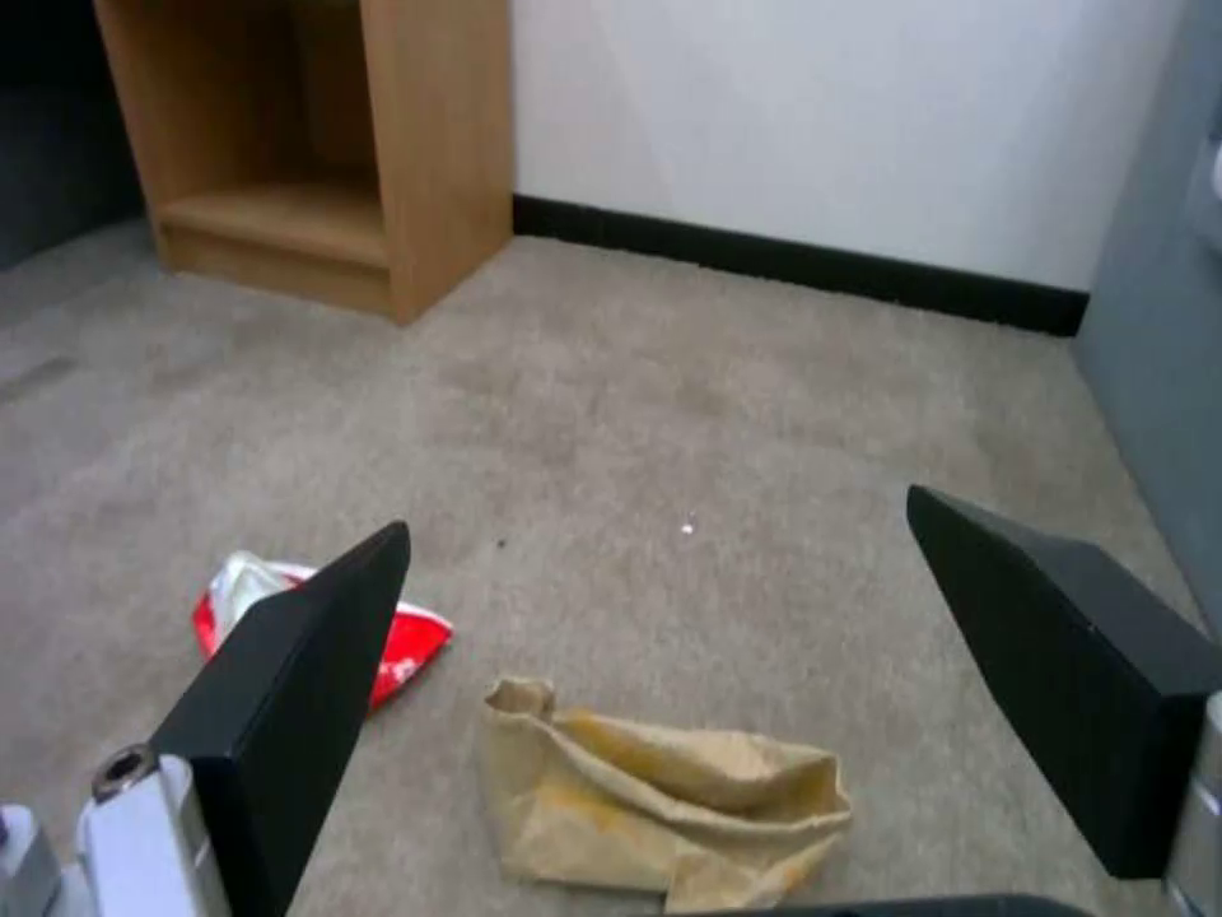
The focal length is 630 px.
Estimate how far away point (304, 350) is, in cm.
71.9
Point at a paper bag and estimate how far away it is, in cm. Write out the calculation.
Pixel: (662, 795)
Edges: (481, 767), (830, 852)
Span in the image = √((830 − 481)² + (852 − 767)²) = 359 px
Actual span ≈ 17.5 cm
Distance = focal length × actual span / span in the image = 630 × 17.5 / 359 = 30.7 cm
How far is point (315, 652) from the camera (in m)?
0.091
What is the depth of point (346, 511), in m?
0.525
